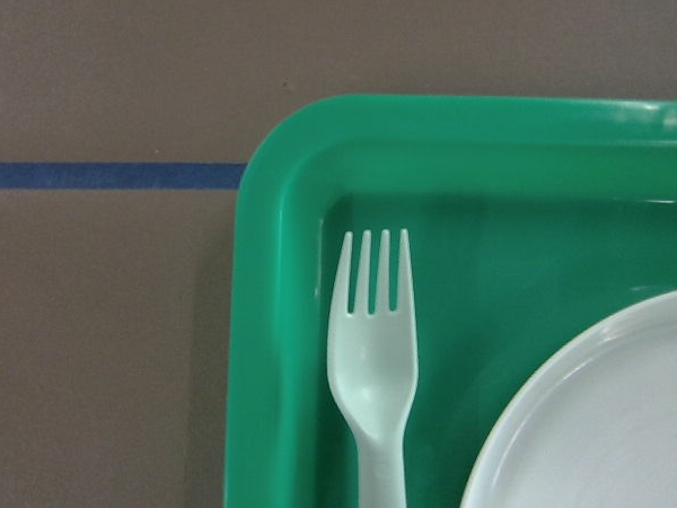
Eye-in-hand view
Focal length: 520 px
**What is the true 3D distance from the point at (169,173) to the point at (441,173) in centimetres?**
~9.5 cm.

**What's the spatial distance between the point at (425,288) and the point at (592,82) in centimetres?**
~9.5 cm.

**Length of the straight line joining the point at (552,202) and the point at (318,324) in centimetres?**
~8.9 cm.

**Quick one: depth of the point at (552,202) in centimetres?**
~17.8 cm.

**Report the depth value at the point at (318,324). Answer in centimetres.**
~17.4 cm.

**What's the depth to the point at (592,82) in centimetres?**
~18.5 cm.

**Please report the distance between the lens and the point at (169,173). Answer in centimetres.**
~18.7 cm.

